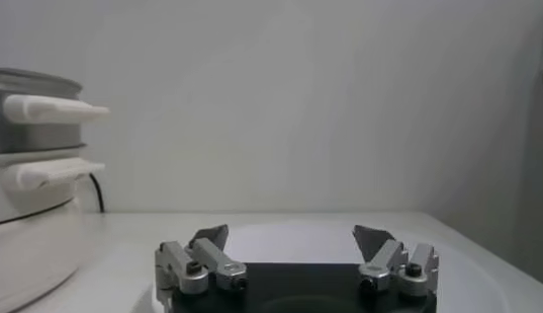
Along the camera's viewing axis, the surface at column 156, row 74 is 0.646 m out.
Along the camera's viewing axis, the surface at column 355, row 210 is 0.700 m out.
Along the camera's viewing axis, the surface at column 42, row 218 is 0.347 m out.
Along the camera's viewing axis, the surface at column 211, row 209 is 0.696 m out.
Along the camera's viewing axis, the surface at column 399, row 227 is 0.590 m out.
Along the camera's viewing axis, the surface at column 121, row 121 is 0.662 m out.
